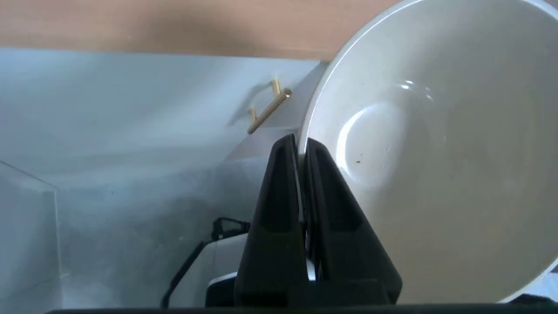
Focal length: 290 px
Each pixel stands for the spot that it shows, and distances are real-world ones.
The estimated distance from the spot at (123,12) to the spot at (166,147) is 37.1 centimetres.
In this image, the depth of the spot at (42,61) is roughly 21.3 centimetres.
The spot at (180,50) appears at a camera distance of 21.0 centimetres.
A string stretched from the spot at (46,204) to the spot at (180,50) would measure 73.2 centimetres.
